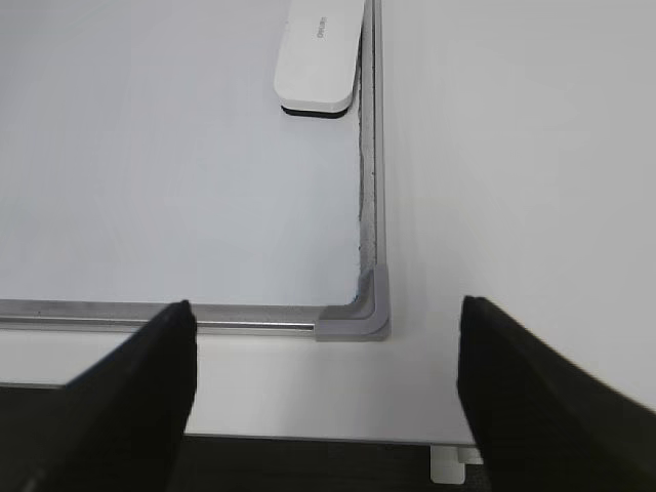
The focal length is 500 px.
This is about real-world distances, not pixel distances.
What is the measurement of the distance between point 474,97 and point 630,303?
7.65 inches

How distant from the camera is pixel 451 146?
39.2 cm

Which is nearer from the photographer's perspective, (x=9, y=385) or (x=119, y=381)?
(x=119, y=381)

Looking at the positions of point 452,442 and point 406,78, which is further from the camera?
point 406,78

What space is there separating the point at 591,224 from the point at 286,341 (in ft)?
0.742

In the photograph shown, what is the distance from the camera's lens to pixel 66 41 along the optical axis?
18.21 inches

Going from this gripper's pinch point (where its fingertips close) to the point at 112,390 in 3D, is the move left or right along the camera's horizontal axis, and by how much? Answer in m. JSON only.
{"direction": "left", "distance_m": 0.034}

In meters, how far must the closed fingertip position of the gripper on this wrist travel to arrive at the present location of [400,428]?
0.202

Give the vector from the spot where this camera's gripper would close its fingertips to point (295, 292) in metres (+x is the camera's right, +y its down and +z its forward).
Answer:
(-0.022, 0.018, 0.212)

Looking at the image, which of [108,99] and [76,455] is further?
[108,99]

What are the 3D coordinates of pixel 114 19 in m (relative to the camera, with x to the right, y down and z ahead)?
(-0.202, -0.194, 0.475)

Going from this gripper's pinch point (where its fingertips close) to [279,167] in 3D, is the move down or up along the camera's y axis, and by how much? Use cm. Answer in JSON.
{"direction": "up", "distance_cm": 7.1}

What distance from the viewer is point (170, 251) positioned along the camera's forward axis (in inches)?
13.95

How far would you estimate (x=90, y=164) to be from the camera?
39.4 cm

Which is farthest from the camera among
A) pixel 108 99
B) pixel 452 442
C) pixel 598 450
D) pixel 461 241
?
pixel 108 99

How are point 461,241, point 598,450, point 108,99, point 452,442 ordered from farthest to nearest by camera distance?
point 108,99
point 461,241
point 452,442
point 598,450

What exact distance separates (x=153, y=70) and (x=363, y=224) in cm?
24.1

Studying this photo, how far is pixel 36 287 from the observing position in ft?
1.133

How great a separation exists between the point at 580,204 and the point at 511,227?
0.176 feet

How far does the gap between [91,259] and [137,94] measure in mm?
153

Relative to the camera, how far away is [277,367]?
0.315 metres

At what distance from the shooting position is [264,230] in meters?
0.358

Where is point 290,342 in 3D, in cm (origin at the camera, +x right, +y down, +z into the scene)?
(-2.6, 7.4, 32.3)

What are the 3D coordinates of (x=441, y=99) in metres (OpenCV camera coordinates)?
(0.091, -0.105, 0.415)

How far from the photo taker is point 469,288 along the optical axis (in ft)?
1.099

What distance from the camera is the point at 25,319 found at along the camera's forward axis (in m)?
0.332

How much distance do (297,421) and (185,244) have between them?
14.4cm
